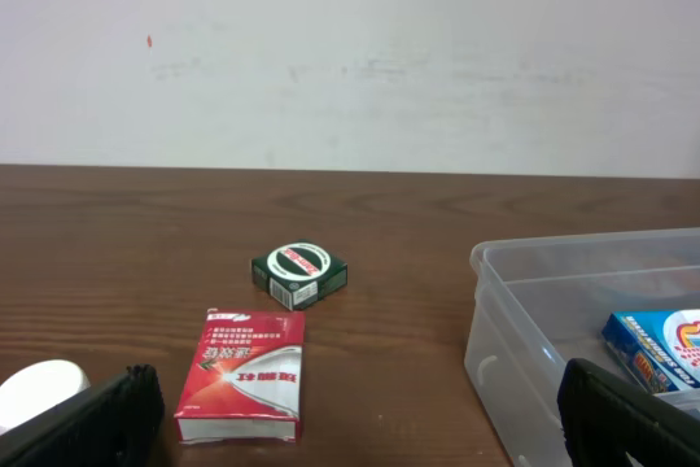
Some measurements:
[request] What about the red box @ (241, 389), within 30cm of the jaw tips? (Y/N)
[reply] Y
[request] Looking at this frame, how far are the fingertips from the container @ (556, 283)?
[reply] 26.5cm
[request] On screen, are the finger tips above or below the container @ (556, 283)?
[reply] below
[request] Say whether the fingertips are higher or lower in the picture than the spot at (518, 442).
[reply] higher
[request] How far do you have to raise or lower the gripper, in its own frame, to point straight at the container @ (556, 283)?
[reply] 9.7cm down
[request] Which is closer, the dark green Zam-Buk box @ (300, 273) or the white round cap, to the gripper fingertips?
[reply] the white round cap
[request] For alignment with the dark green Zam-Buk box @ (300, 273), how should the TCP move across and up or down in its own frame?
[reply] 4.4cm left, 11.7cm down
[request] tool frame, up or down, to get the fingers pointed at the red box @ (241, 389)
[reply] down
